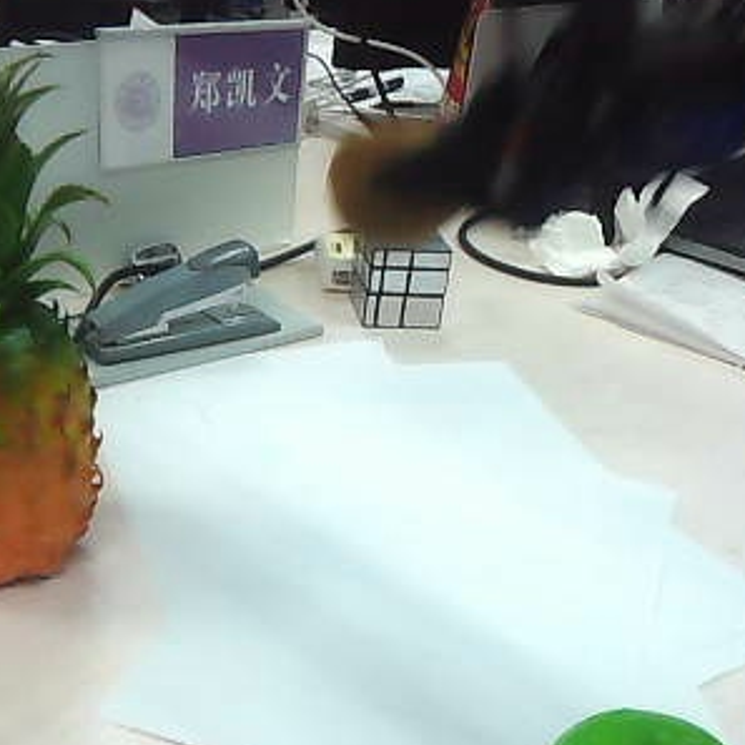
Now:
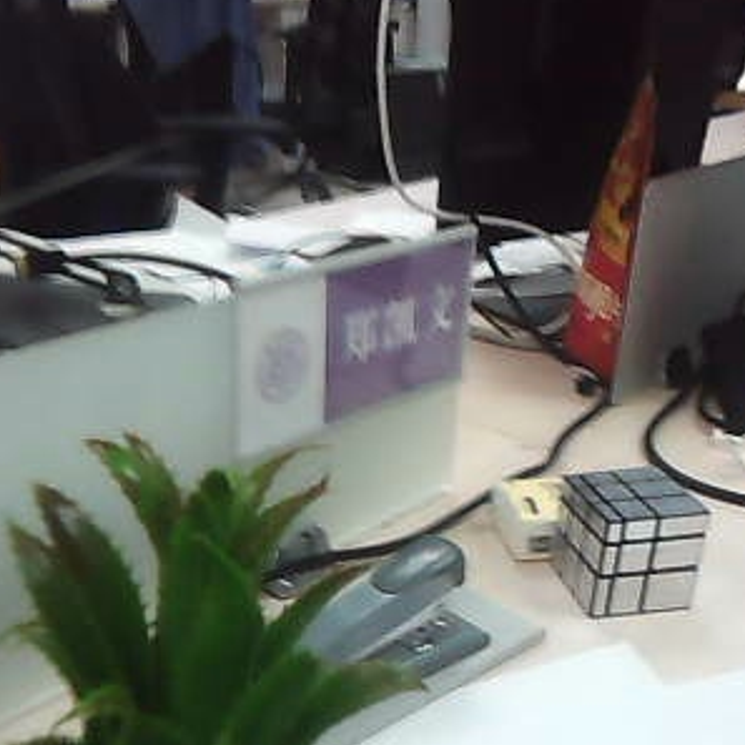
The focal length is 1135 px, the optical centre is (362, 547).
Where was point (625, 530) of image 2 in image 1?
[387, 257]
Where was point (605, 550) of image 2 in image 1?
[373, 272]
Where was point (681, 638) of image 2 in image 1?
[422, 343]
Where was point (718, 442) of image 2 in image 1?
[519, 234]
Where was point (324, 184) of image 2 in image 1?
hidden
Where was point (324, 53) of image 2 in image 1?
out of view
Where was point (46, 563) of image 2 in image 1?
out of view
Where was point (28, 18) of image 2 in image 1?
out of view
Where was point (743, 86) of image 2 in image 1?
out of view
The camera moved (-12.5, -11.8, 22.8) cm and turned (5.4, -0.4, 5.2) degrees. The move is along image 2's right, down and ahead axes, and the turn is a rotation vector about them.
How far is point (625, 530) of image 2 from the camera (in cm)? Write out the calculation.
Match in image 1: (387, 257)
Lens distortion: small
Corrected for the turn = (387, 257) rotated by (-5.4, 0.4, -5.2) degrees = (373, 367)
Shift in x = 373 - 625 = -252 px
Pixels from centre = 373 - 362 = 11 px
Depth = (focal length · move right - pixels from centre · move ahead) / shift = (1135 · (-12.5) - 11 · 22.8) / (-252) = (-14187.5 - 250.8) / (-252) = -14438.3 / (-252) = 57.3 cm
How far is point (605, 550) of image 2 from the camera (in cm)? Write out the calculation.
Match in image 1: (373, 272)
Lens distortion: small
Corrected for the turn = (373, 272) rotated by (-5.4, 0.4, -5.2) degrees = (361, 383)
Shift in x = 361 - 605 = -244 px
Pixels from centre = 361 - 362 = -1 px
Depth = (focal length · move right - pixels from centre · move ahead) / shift = (1135 · (-12.5) - (-1) · 22.8) / (-244) = (-14187.5 - (-22.8)) / (-244) = -14164.7 / (-244) = 58.1 cm
